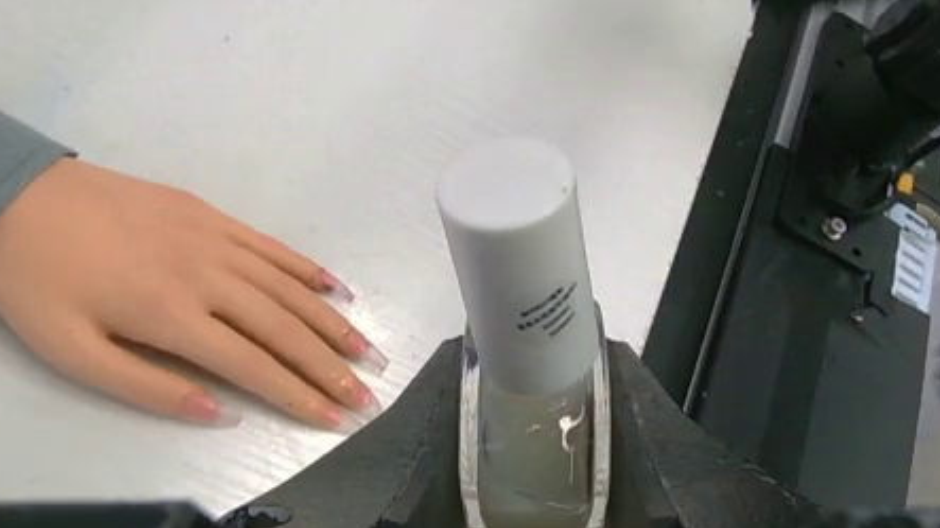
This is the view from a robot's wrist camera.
The real-world width of the white rounded cap at [508, 196] is close to 1.4 centimeters.
The camera sees the bottle at a depth of 10.2 centimeters.
The distance between the lens and the white rounded cap at [508, 196] is 8.7 centimeters.
